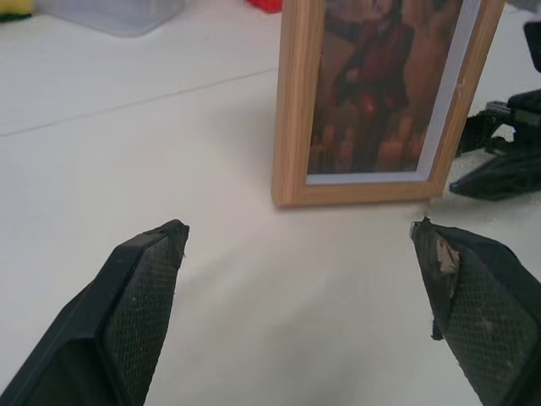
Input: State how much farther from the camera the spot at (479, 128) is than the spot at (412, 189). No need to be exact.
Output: About 36 millimeters.
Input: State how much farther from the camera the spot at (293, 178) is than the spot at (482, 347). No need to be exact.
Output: About 142 millimeters.
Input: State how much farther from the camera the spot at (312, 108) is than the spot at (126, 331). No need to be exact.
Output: About 129 millimeters.
